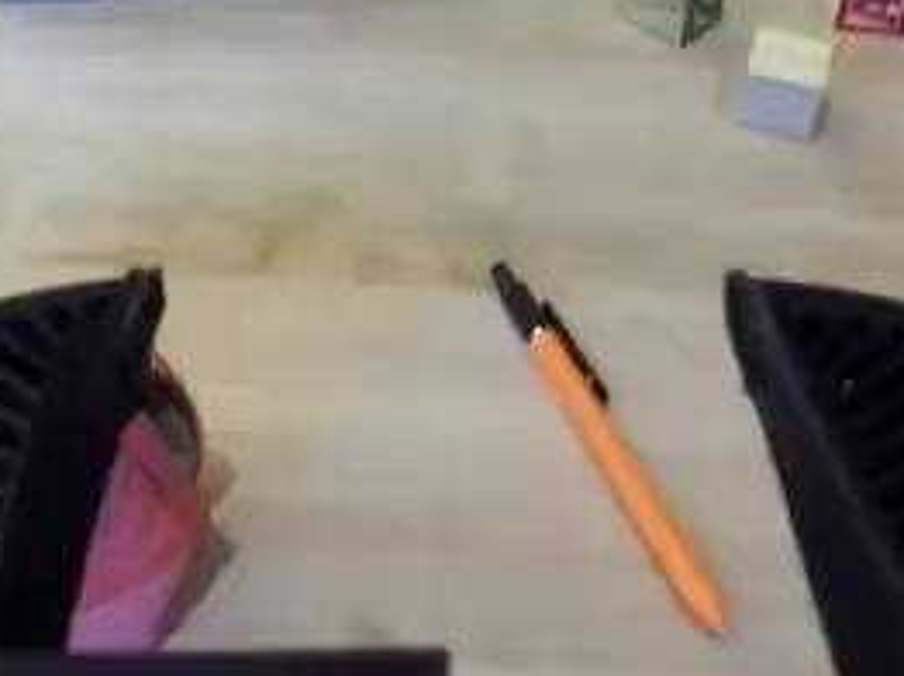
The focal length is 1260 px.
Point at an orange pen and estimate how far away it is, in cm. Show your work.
Position in the image: (612, 439)
Edges: (500, 264), (722, 630)
Apparent size = sqrt((722 - 500)**2 + (630 - 264)**2) = 428 px
Physical size ~ 14.4 cm
Depth = focal length * physical size / apparent size = 1260 * 14.4 / 428 = 42.4 cm
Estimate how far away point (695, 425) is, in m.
0.41
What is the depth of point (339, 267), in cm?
46.1
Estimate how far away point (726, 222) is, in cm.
47.5
